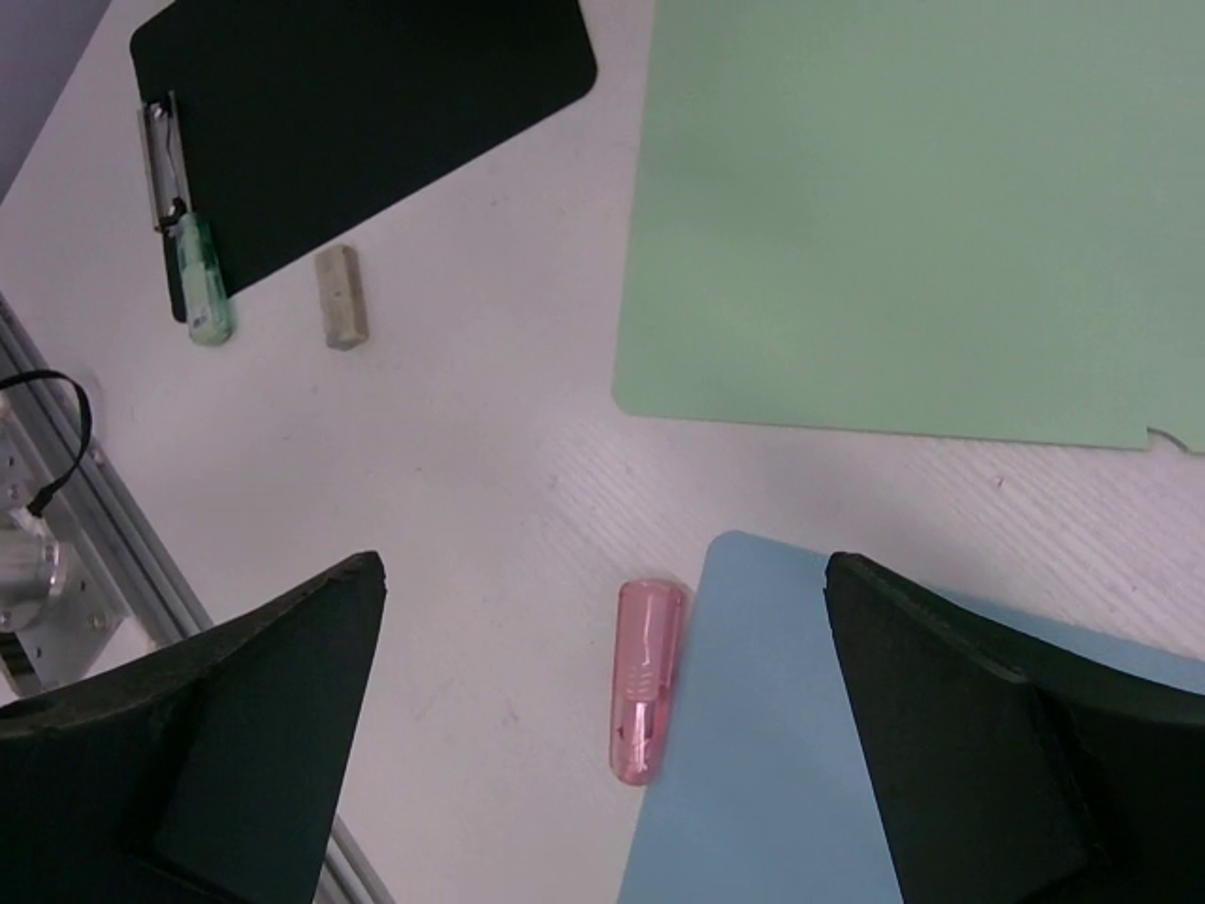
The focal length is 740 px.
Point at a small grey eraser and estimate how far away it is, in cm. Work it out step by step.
Pixel: (341, 292)
Edges: (334, 245), (349, 348)
Span in pixels = √((349 − 334)² + (348 − 245)²) = 104 px
Actual span ≈ 5.7 cm
Depth = focal length × actual span / span in pixels = 740 × 5.7 / 104 = 40.6 cm
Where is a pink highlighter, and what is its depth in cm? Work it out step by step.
Pixel: (650, 603)
Edges: (629, 784), (654, 580)
Span in pixels = √((654 − 629)² + (784 − 580)²) = 206 px
Actual span ≈ 8.6 cm
Depth = focal length × actual span / span in pixels = 740 × 8.6 / 206 = 30.9 cm
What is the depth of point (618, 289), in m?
0.337
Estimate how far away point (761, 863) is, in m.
0.289
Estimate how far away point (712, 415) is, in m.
0.314
